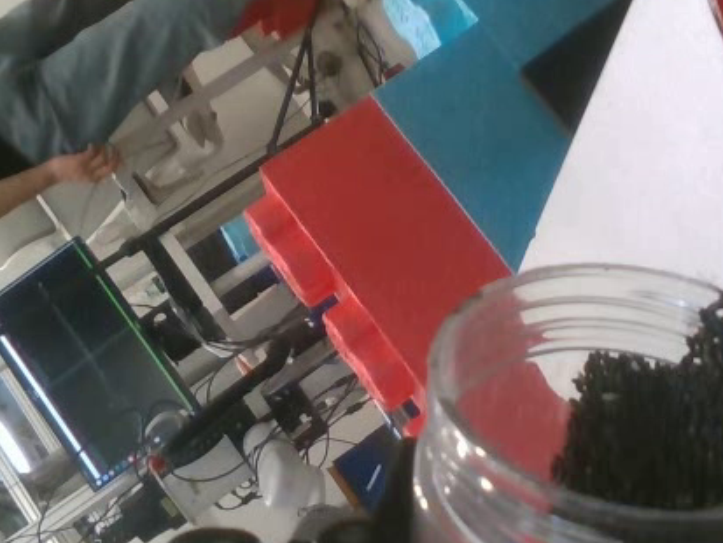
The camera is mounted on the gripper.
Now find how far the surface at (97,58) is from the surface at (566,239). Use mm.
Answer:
~1620 mm.
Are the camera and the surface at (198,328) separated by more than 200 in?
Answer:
No.
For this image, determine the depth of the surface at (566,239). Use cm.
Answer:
~57.6 cm.
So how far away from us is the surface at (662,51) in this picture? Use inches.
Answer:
~15.1 in.
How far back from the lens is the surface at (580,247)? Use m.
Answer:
~0.566 m.
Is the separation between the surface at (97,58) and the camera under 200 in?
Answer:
Yes.
